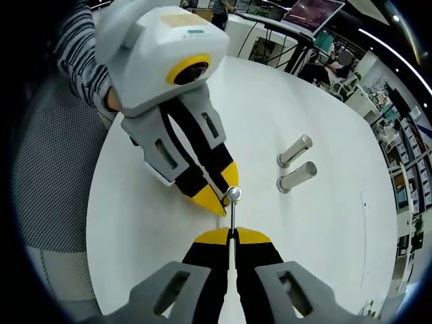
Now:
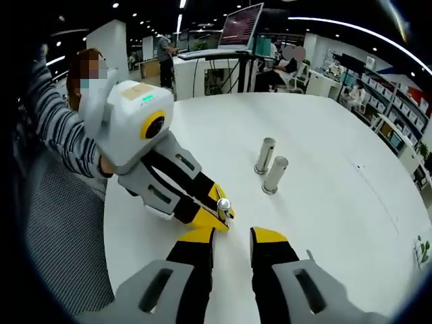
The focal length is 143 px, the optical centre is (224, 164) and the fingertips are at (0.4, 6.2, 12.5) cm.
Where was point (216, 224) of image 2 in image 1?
[216, 207]
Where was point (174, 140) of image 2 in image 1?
[207, 95]
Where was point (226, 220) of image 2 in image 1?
[227, 205]
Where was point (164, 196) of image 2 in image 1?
[171, 158]
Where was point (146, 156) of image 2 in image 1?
[166, 104]
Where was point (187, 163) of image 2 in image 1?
[211, 127]
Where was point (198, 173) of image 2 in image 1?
[220, 144]
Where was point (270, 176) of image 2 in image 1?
[291, 176]
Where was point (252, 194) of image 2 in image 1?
[266, 184]
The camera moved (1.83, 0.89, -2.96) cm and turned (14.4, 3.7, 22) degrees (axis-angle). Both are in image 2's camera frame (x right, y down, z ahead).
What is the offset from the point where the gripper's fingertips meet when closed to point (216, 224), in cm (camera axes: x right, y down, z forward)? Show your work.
Match in image 1: (216, 207)
Lens distortion: too large to triangulate
Estimated depth ≈ 14.6 cm
Right of the camera ≈ -0.9 cm
Down from the camera ≈ 6.5 cm
Offset = (right, down, depth) − fingertips = (-0.9, 6.5, 14.6) − (0.4, 6.2, 12.5) = (-1.3, 0.3, 2.1) cm
If I closed now, would that point be between the fingertips? no
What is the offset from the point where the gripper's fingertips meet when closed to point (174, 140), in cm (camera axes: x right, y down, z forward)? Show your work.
Match in image 1: (207, 95)
Lens distortion: small
Corrected for the turn = (207, 95) rotated by (-14.4, -3.7, -22) degrees = (183, 146)
Disparity in x = 183 − 174 = 9 px, too small to triangulate
Estimated depth ≈ 16.1 cm
Right of the camera ≈ -5.9 cm
Down from the camera ≈ -2.9 cm
Offset = (right, down, depth) − fingertips = (-5.9, -2.9, 16.1) − (0.4, 6.2, 12.5) = (-6.3, -9.1, 3.6) cm
If I closed now, would that point be between the fingertips? no
